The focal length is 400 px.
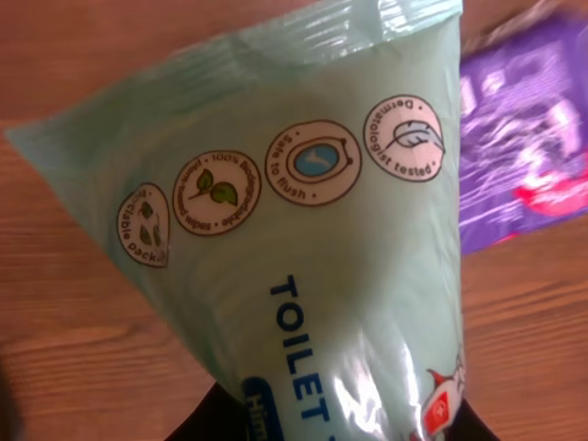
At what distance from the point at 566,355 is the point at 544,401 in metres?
0.053

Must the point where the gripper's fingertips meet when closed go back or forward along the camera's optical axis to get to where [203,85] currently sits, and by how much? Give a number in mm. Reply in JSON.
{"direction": "forward", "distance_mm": 164}

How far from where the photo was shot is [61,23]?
0.247 m

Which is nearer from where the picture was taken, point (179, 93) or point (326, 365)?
point (326, 365)

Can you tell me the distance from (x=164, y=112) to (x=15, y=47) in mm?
92

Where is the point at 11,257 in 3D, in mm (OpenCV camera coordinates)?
(-204, 27, 302)

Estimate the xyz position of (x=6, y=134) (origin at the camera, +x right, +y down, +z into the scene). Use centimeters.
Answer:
(-18.5, -5.6, 27.1)

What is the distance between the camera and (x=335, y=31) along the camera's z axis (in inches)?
9.61

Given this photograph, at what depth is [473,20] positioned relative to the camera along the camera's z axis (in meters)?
0.243

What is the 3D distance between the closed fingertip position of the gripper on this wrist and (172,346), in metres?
0.266

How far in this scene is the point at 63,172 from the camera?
0.278m

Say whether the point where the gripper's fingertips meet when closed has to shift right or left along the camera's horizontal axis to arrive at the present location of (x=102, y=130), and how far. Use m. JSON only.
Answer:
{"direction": "left", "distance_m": 0.131}

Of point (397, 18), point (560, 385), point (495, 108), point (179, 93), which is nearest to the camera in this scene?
point (495, 108)

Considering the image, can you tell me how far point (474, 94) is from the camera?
8.11 inches

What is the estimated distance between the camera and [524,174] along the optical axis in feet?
0.729

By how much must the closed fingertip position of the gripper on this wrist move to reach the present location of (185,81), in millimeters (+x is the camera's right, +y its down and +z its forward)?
(-75, -122, 163)

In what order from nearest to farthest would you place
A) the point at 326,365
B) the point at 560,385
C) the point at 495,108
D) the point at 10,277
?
the point at 326,365, the point at 495,108, the point at 10,277, the point at 560,385

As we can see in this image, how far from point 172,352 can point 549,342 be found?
325 millimetres

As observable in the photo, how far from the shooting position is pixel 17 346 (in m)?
0.330

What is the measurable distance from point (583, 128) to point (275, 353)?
23.5 cm

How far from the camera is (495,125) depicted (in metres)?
0.211

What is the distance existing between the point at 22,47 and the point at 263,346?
0.906ft

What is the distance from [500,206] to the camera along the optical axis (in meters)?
0.231

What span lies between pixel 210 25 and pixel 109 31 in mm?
60

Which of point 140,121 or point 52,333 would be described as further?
point 52,333

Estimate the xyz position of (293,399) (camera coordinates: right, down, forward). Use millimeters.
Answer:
(0, 27, 60)

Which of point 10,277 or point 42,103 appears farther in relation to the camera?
point 10,277
